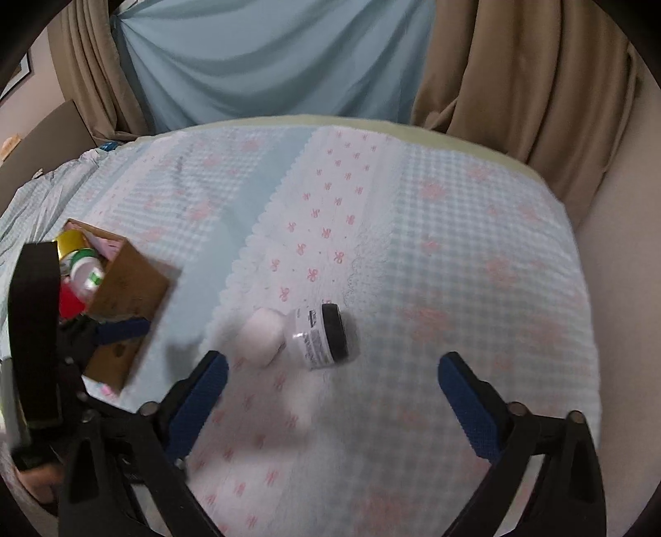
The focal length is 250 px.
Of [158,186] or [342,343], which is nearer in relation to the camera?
[342,343]

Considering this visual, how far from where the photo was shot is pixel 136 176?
1.570 ft

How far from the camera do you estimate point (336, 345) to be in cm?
19.9

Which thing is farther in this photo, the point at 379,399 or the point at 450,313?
the point at 450,313

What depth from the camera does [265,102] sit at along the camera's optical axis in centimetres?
70.4

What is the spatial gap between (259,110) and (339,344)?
2.956 ft

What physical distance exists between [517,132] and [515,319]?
1.551 feet

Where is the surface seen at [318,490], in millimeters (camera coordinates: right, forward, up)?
(-11, 167, -183)

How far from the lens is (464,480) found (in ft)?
0.502

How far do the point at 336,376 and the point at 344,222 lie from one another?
18.9 cm

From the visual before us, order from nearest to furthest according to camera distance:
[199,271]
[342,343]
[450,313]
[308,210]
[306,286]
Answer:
[342,343] → [450,313] → [306,286] → [199,271] → [308,210]

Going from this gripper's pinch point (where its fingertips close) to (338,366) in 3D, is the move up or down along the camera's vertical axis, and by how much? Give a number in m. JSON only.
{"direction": "down", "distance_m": 0.041}

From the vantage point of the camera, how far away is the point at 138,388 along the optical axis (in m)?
0.221

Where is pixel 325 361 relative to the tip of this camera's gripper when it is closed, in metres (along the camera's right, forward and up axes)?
(-0.006, 0.071, -0.028)

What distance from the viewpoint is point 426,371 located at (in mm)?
216

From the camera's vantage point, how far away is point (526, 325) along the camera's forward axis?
223 mm

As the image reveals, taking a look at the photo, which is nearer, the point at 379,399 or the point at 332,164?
the point at 379,399

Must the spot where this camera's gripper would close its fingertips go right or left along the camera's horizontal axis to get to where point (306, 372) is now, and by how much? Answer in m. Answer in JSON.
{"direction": "left", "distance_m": 0.025}

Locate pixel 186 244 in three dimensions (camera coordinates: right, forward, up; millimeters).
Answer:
(-213, 326, 56)

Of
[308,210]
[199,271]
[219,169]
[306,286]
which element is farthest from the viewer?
[219,169]

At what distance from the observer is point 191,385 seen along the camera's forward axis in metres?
0.080

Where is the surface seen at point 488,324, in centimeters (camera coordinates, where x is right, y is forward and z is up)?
(16.7, 23.1, -4.5)

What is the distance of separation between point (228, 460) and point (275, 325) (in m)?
0.148

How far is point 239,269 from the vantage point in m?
0.294

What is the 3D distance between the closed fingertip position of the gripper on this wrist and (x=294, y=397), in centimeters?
11.7

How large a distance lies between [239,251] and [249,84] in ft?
2.447

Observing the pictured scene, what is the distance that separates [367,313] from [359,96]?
0.701 m
